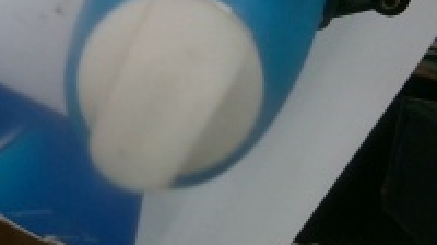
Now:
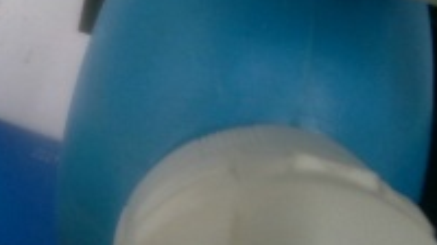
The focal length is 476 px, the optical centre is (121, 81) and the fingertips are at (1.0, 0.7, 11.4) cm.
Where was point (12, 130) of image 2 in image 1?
[63, 120]
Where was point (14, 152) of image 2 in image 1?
[68, 138]
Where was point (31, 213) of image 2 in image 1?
[85, 194]
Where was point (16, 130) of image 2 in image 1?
[67, 121]
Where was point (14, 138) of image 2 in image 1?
[66, 129]
